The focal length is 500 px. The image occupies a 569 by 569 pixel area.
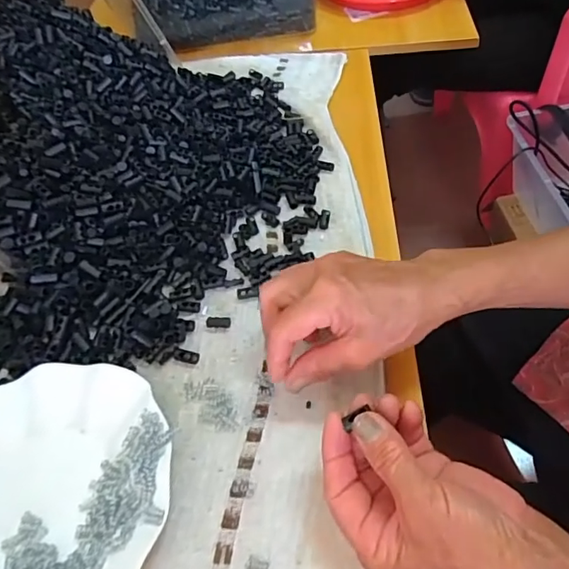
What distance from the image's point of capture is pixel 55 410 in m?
0.423

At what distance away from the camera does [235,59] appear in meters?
0.644

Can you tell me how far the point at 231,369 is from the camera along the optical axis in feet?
1.384

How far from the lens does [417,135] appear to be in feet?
3.753

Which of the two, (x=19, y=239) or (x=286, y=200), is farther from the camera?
(x=286, y=200)

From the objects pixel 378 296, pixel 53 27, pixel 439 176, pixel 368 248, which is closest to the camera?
pixel 378 296

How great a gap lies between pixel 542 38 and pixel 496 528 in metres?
0.773

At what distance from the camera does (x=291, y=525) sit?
357mm

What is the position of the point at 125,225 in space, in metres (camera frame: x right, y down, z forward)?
(-0.134, -0.058, 0.475)

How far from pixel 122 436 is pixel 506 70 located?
77.5 cm

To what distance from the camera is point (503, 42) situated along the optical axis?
0.741 m

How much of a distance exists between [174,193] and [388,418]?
0.953ft

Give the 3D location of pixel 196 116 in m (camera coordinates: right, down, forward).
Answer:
(-0.088, -0.182, 0.534)

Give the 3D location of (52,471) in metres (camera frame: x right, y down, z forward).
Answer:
(-0.150, 0.120, 0.407)

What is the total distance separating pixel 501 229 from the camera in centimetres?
96.6

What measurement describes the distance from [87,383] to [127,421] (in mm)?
46

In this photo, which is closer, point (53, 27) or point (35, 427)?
point (35, 427)

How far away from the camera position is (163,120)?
52.1 centimetres

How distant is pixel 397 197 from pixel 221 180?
2.335 ft

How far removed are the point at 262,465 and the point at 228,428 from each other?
36 millimetres

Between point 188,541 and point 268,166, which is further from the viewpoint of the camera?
point 268,166

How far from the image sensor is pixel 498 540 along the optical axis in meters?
0.262

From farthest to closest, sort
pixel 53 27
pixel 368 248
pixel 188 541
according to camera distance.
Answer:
pixel 53 27, pixel 368 248, pixel 188 541
